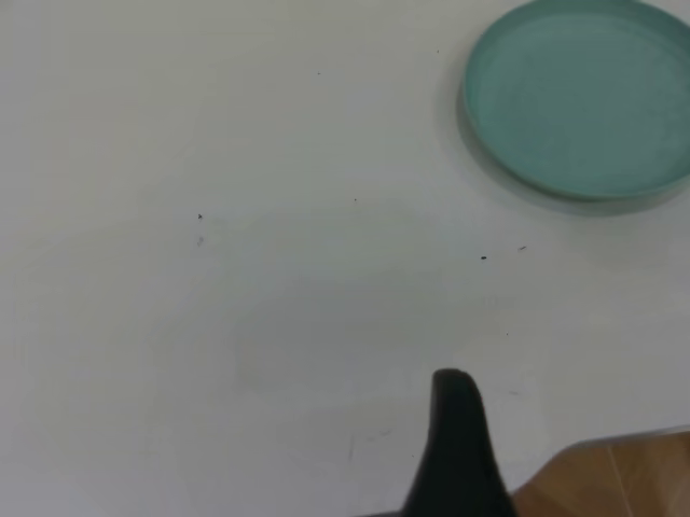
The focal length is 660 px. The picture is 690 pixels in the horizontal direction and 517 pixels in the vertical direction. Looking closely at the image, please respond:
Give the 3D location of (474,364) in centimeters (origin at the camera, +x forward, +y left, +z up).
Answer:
(43.9, -8.1, -6.5)

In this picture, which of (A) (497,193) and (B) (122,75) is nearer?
(A) (497,193)

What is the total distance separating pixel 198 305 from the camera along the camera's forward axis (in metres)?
0.469

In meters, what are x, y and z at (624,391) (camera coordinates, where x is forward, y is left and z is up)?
(0.427, -0.174, -0.080)

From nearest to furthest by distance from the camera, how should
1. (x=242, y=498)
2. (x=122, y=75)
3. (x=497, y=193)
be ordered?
(x=242, y=498) → (x=497, y=193) → (x=122, y=75)

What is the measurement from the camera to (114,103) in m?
0.556

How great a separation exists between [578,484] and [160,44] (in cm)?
88.7

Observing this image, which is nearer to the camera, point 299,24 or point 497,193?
point 497,193

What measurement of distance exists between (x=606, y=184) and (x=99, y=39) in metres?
0.446

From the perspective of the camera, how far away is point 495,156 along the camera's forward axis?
0.496 m

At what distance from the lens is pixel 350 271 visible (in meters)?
0.475

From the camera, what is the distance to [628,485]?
104.8 centimetres

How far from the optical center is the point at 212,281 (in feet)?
1.565

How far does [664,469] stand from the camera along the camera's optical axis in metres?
1.056

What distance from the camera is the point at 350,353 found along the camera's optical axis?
44.7 cm

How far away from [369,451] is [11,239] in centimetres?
31.2

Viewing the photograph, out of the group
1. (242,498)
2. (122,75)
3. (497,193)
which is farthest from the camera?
(122,75)

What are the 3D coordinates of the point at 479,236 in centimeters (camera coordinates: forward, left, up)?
(48.2, -9.3, 2.2)

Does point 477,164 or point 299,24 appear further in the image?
point 299,24

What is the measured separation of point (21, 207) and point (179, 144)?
0.129 meters

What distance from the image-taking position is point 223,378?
0.444 m

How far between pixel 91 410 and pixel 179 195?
0.172m

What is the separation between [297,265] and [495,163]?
0.173m
